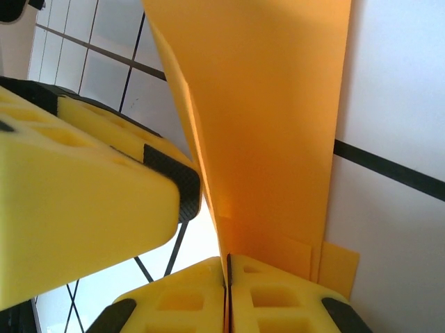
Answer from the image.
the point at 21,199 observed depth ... 5 centimetres
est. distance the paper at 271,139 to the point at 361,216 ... 4 centimetres
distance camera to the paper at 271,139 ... 9 centimetres
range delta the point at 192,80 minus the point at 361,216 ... 4 centimetres
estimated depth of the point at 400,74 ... 7 centimetres
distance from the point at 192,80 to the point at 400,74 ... 8 centimetres
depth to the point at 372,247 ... 7 centimetres
